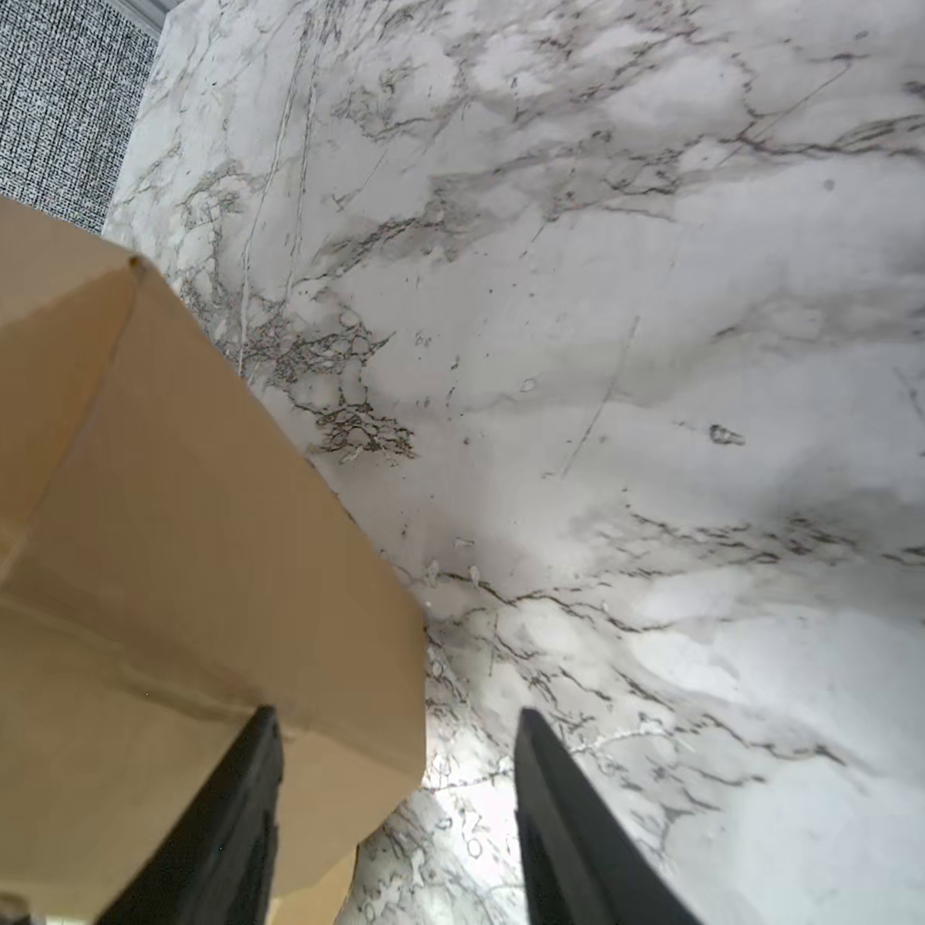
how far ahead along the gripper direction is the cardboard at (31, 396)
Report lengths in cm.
~1.6 centimeters
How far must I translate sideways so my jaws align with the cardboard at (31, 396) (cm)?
5.7 centimeters to the left
